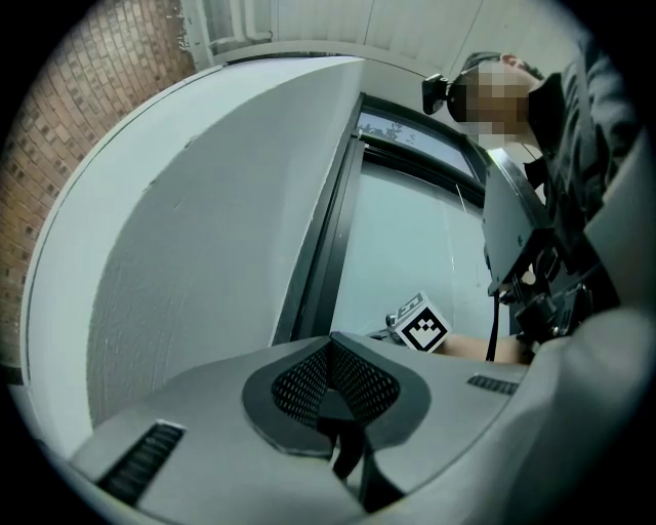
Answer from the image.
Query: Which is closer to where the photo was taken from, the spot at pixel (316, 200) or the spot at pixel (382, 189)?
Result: The spot at pixel (316, 200)
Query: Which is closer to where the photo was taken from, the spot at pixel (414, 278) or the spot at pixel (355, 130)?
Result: The spot at pixel (414, 278)
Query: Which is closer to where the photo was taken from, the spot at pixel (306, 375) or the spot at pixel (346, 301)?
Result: The spot at pixel (306, 375)
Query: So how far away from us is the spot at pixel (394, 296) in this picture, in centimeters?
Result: 39 cm
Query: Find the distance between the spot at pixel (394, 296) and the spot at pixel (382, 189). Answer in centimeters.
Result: 40 cm
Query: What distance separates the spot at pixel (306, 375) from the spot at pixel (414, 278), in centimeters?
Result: 43 cm
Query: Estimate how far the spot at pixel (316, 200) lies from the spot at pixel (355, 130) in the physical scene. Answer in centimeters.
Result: 46 cm
